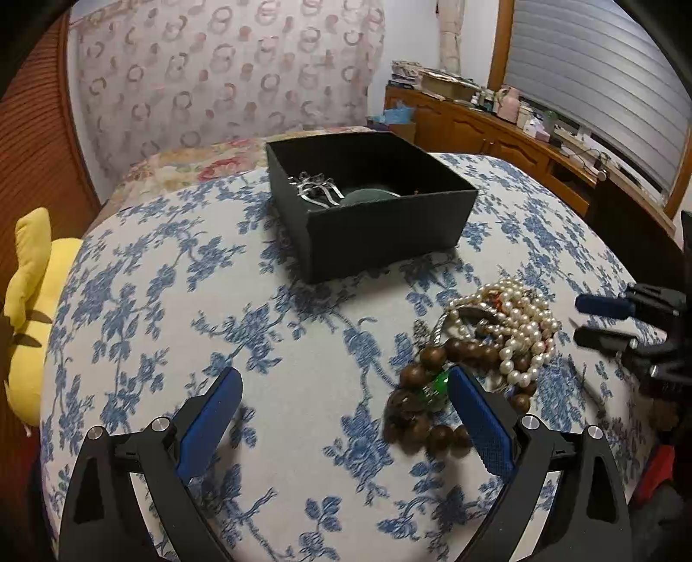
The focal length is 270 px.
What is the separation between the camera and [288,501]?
9.2cm

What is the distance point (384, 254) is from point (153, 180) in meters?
1.139

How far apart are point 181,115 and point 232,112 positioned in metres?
0.383

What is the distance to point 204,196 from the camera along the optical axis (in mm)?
242

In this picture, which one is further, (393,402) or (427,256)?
(427,256)

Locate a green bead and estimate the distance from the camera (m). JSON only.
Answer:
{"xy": [441, 382], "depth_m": 0.116}

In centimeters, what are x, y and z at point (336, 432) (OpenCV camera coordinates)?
(-0.4, 6.7, 11.6)

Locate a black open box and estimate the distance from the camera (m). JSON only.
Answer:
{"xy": [381, 216], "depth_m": 0.147}

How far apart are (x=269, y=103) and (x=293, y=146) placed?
1.903 metres

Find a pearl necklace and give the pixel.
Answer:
(523, 328)

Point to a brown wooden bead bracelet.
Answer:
(429, 413)

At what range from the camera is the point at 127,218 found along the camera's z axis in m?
0.218

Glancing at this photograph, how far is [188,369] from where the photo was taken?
0.129 m

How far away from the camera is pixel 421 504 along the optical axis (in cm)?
9.3

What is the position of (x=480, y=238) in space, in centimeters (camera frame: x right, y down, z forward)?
(12.5, -5.1, 22.0)

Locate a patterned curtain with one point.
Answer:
(225,73)

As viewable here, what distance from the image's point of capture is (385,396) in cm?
12.9

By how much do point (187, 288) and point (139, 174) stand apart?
1174 mm

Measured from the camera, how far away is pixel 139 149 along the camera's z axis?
1283 mm

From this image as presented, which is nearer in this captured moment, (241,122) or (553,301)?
(553,301)

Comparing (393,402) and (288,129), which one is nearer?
(393,402)

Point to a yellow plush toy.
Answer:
(30,311)

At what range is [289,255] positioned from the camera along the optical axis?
18.9cm
